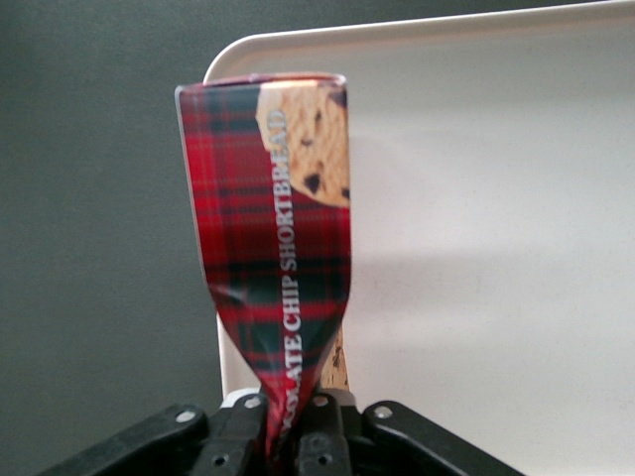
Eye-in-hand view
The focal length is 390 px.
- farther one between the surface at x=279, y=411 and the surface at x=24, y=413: the surface at x=24, y=413
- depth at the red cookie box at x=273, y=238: 10.3 cm
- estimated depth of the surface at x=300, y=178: 9.9 cm
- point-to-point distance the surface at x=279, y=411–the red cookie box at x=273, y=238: 5.0 cm
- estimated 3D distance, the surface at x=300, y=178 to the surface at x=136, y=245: 18.1 cm
